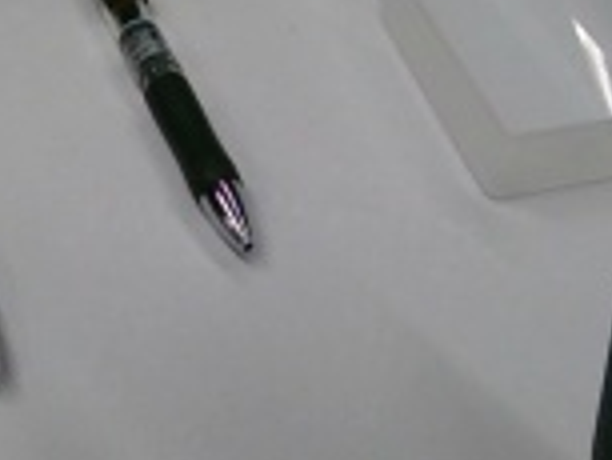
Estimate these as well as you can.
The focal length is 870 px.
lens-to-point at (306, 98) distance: 22.3 cm
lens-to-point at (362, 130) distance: 21.6 cm
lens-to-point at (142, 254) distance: 18.7 cm
